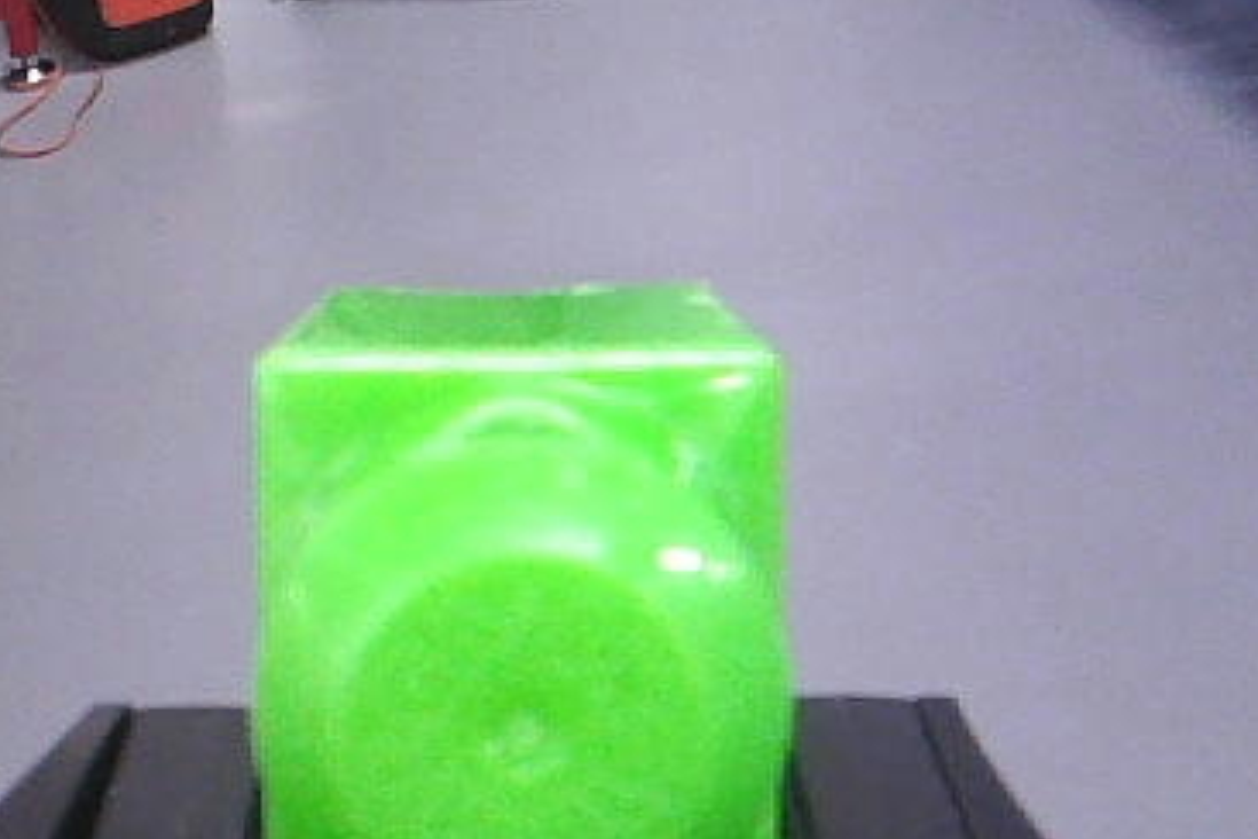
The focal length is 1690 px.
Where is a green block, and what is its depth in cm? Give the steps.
Location: (517, 579)
Edge pixels: (256, 758), (788, 758)
Span in pixels = 788 - 256 = 532 px
True span ≈ 3.0 cm
Depth = focal length * true span / span in pixels = 1690 * 3.0 / 532 = 9.5 cm
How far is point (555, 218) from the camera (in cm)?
213.6
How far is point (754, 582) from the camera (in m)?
0.094
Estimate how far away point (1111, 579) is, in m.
1.617
